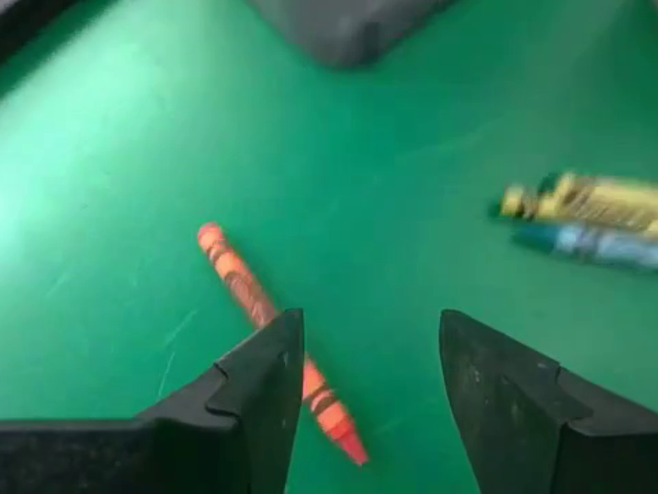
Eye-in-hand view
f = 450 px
How far away does the spot at pixel [305, 261] sit from the point where this was shot? Answer: 0.157 metres
Say the depth of the spot at pixel [104, 302]. Answer: 0.160 metres
Not the pixel distance, the real one: how far is the red-orange crayon seen at [250, 298] from the spot at pixel [104, 302]? Answer: 0.056 metres
Which is nearest the camera out of the spot at pixel [565, 109] and the spot at pixel [470, 376]? Answer: the spot at pixel [470, 376]
At what distance from the camera does the red-orange crayon seen at [250, 298] appear? Answer: 0.149 metres
what is distance of the spot at pixel [110, 136] to the camera Answer: 0.182 metres
What's the as-the-crow-flies distance from the spot at pixel [470, 376] to the spot at pixel [110, 136]? Answer: 0.167 metres
What's the depth to the spot at pixel [576, 63]? Answer: 0.169 metres
